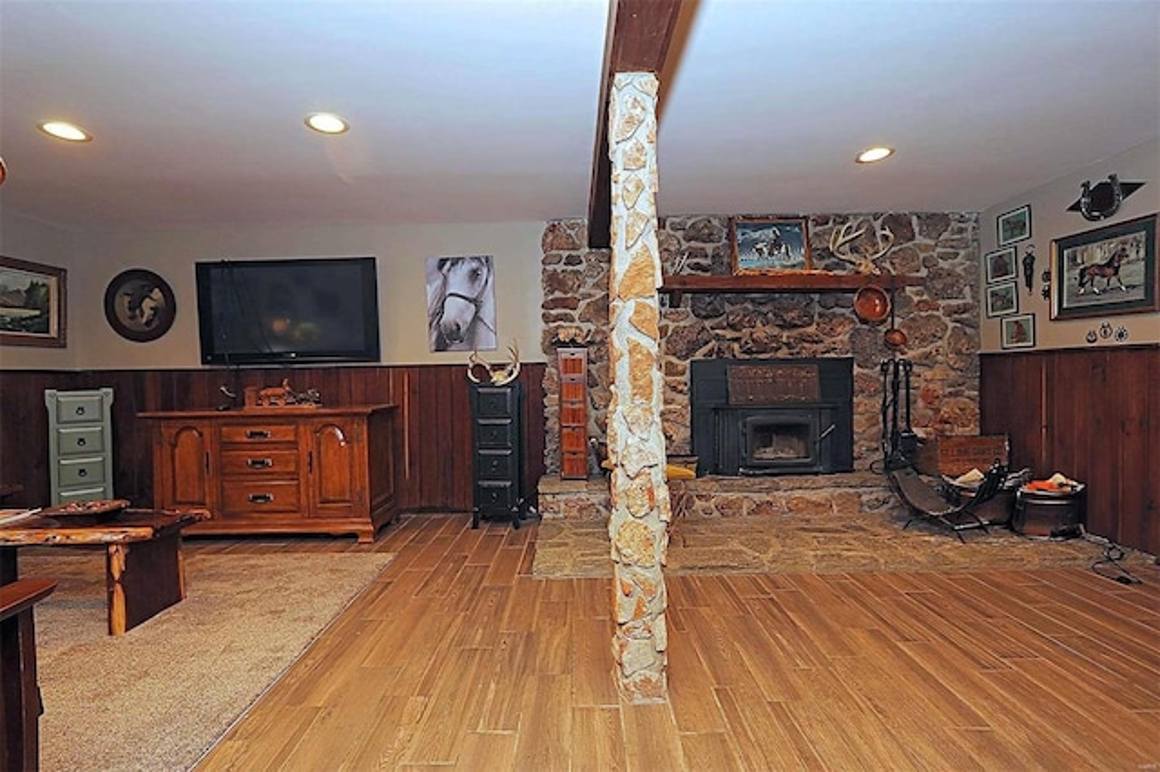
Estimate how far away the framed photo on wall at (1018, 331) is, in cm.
467.6
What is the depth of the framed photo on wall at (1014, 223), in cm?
466.4
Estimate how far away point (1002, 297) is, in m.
4.832
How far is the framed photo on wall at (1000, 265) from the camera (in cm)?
482.8
